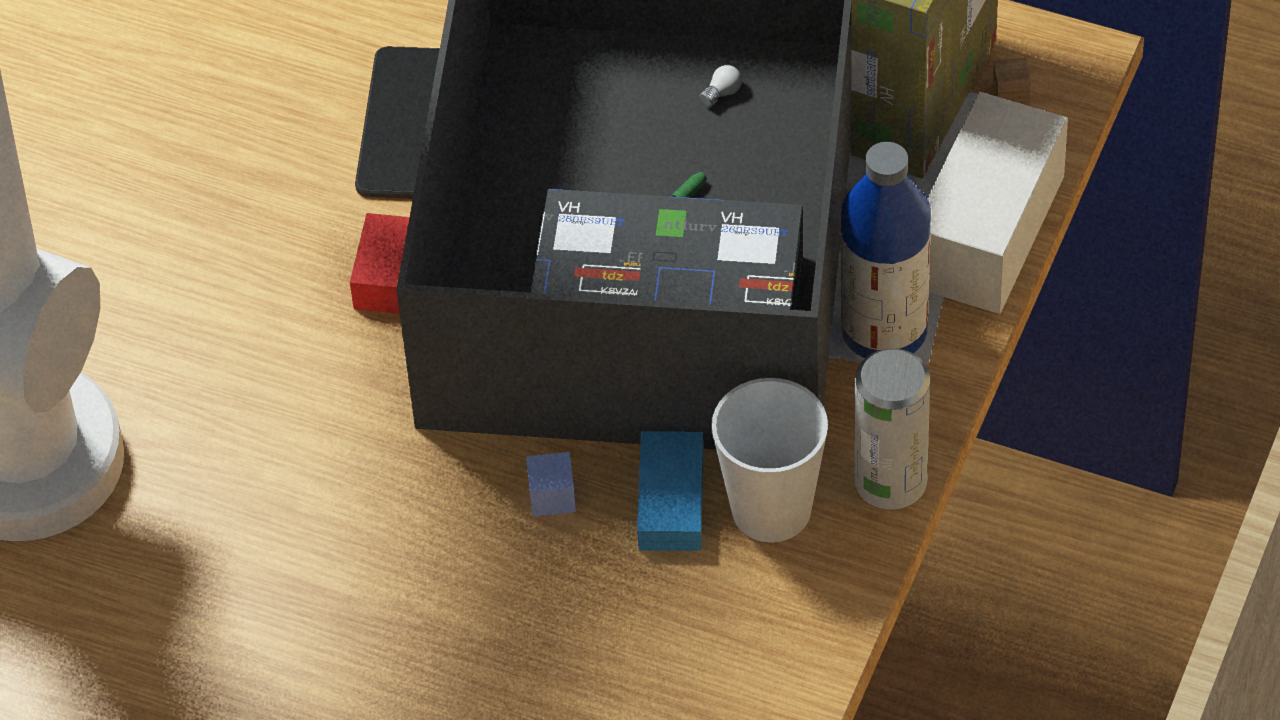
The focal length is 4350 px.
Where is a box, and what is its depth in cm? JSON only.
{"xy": [993, 199], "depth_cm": 324.1}
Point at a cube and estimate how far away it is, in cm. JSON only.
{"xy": [1012, 80], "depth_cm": 337.4}
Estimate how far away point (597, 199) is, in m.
3.271
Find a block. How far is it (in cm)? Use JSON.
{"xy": [378, 263], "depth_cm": 327.9}
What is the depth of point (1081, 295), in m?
4.112
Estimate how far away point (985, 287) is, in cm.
324.8
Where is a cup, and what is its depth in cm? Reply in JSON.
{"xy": [770, 455], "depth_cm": 316.7}
